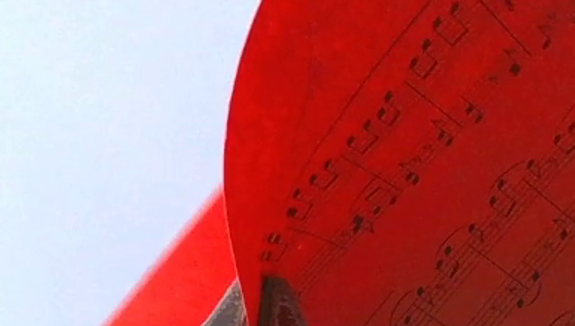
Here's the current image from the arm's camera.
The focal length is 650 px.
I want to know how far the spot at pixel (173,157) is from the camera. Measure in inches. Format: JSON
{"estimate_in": 14.7}
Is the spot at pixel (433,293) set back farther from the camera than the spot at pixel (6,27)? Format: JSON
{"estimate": false}
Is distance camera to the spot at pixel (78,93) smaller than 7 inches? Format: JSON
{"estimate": false}
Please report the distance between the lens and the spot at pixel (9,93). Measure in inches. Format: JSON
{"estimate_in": 15.6}
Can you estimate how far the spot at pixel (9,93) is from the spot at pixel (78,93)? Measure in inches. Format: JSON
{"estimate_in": 1.7}
